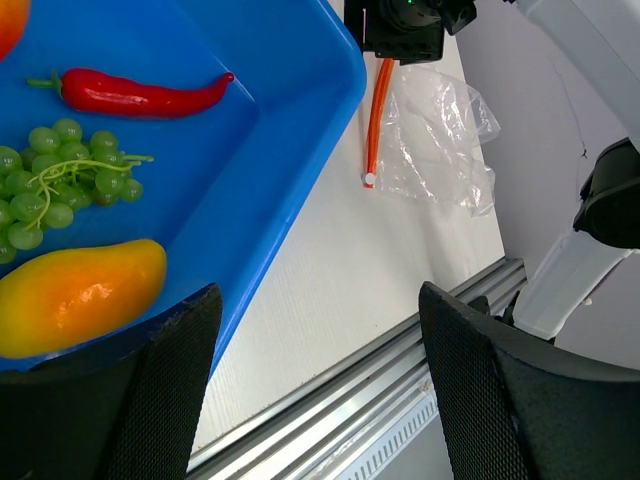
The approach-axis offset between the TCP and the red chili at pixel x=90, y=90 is 18.9 cm.
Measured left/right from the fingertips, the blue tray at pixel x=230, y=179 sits 8.2 cm left.
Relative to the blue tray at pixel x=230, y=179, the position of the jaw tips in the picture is lower.
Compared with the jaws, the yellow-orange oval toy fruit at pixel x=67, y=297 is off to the left.
